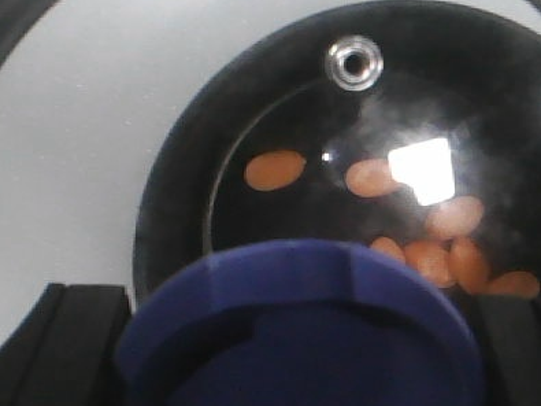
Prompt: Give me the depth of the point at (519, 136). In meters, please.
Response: Roughly 0.267m from the viewpoint.

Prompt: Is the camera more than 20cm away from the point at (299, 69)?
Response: yes

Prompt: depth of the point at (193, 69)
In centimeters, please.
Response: The camera is 30.5cm from the point at (193, 69).

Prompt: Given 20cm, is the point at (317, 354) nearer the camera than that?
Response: yes

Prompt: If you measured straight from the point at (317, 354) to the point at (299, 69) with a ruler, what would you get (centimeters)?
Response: My estimate is 18.5cm.

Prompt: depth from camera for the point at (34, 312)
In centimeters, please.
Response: About 10.1cm.

